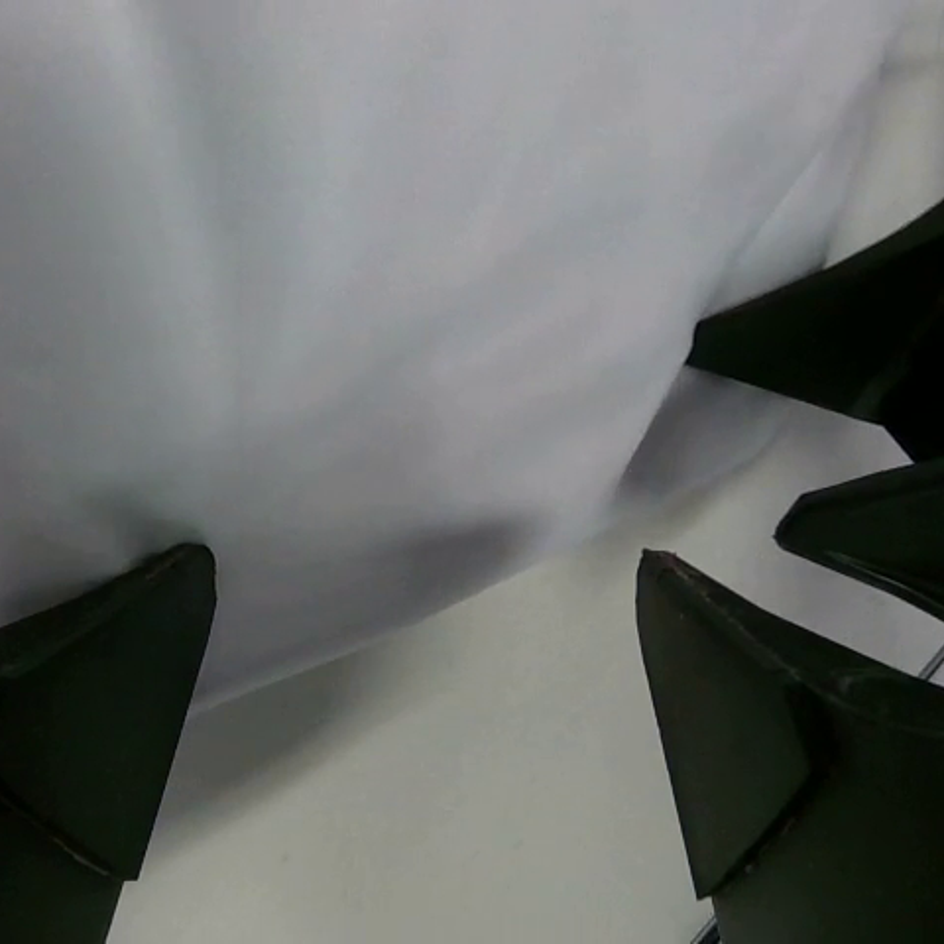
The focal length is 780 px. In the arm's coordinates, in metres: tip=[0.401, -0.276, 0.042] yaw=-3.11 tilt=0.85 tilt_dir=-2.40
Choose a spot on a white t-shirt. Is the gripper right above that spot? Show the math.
White t-shirt: pixel (343, 274)
Spot straight below the gripper: (334, 518)
Error right in the image ≈ 0.005 m
Error up in the image ≈ 0.052 m
Image right, in the arm's axes = (cos(yaw), sin(yaw)) = (cos(-3.11), sin(-3.11)) = (-1.000, -0.032)
Image up, in the arm's axes = (-sin(yaw), cos(yaw)) = (0.032, -1.000)
Move = error right × image right + error up × image up = 0.005 × (-1.000, -0.032) + 0.052 × (0.032, -1.000) = (-0.003, -0.052) m
Goal = tip + move = (0.401, -0.276) + (-0.003, -0.052) = (0.398, -0.328) m
Length of the move = √((-0.003)² + (-0.052)²) = 0.052 m
Lined up (within 0.02 m)? 0.052 ≥ 0.02, so no
